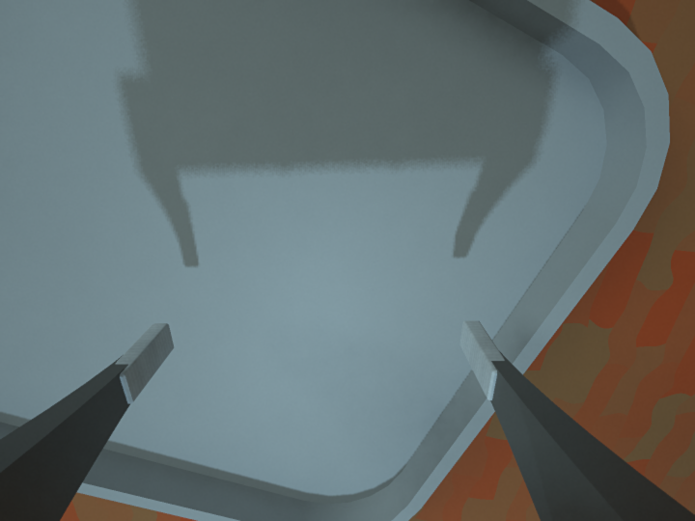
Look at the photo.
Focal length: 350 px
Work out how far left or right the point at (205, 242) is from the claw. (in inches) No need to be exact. Left: 2 in
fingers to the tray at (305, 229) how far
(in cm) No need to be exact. 4 cm
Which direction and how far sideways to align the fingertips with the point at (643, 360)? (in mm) Right: 153 mm
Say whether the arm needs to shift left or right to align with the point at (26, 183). Left
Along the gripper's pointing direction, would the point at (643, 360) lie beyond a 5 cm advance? No
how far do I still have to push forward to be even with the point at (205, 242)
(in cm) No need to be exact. 3 cm
